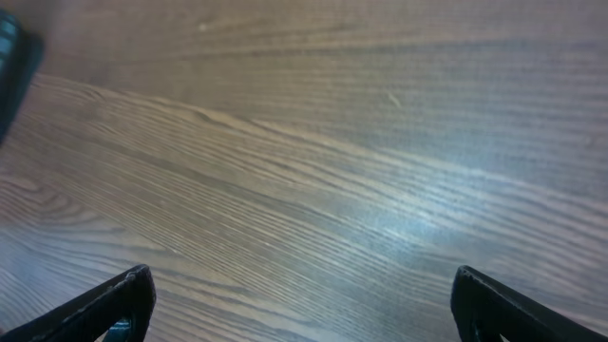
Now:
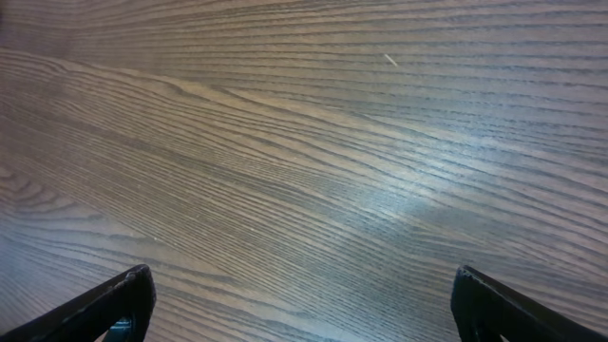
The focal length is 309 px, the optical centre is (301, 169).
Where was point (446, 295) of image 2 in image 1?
[443, 306]
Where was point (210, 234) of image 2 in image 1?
[227, 247]
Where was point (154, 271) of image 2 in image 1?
[170, 280]
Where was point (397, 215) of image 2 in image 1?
[399, 233]
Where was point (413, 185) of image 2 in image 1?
[413, 208]
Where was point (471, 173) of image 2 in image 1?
[463, 198]
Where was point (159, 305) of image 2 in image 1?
[172, 313]
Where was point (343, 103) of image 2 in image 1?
[353, 134]
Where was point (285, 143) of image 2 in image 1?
[300, 168]
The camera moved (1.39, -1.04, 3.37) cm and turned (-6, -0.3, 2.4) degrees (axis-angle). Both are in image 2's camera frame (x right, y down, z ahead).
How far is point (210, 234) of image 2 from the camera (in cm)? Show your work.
Match in image 1: (227, 247)
Lens distortion: small
Corrected for the turn = (227, 247) rotated by (6, 0.3, -2.4) degrees = (233, 216)
Shift in x = 233 - 210 = 23 px
Pixels from centre = 233 - 301 = -68 px
Depth = (focal length * move right - pixels from centre * move ahead) / shift = (309 * 1.39 - (-68) * 3.37) / 23 = (429.51 - (-229.16)) / 23 = 658.67 / 23 = 28.6 cm
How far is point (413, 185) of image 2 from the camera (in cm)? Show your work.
Match in image 1: (413, 208)
Lens distortion: small
Corrected for the turn = (413, 208) rotated by (6, 0.3, -2.4) degrees = (415, 171)
Shift in y = 171 - 185 = -14 px
Pixels from centre = 171 - 169 = 2 px
Depth = (focal length * move down - pixels from centre * move ahead) / shift = (309 * (-1.04) - 2 * 3.37) / (-14) = (-321.36 - 6.74) / (-14) = -328.1 / (-14) = 23.4 cm
